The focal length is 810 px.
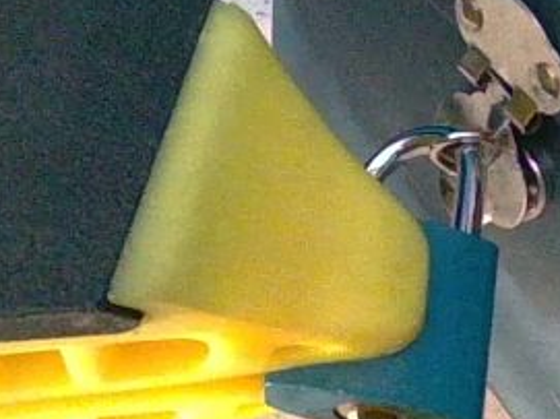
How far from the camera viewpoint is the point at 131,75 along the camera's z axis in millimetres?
76

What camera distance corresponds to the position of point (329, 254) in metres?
0.085

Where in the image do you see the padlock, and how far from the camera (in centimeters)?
[457, 337], 9.5 centimeters

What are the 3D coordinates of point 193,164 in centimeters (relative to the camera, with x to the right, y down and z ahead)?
(-0.8, -0.4, 7.3)

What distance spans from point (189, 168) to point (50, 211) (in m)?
0.012

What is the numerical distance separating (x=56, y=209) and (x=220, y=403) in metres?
0.036

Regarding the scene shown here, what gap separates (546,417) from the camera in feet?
0.480

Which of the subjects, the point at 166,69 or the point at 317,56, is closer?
the point at 166,69

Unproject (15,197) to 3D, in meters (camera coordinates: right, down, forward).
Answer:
(-0.021, -0.001, 0.067)

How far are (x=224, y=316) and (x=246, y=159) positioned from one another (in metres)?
0.016

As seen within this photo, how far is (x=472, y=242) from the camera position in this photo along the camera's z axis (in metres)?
0.101

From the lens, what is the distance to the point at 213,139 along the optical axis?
2.96 inches

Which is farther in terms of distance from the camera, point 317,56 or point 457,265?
point 317,56

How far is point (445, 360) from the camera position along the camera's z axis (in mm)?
94

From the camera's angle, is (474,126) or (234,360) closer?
(234,360)

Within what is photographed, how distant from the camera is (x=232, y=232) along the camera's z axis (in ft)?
0.242

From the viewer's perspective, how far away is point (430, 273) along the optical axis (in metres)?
0.098
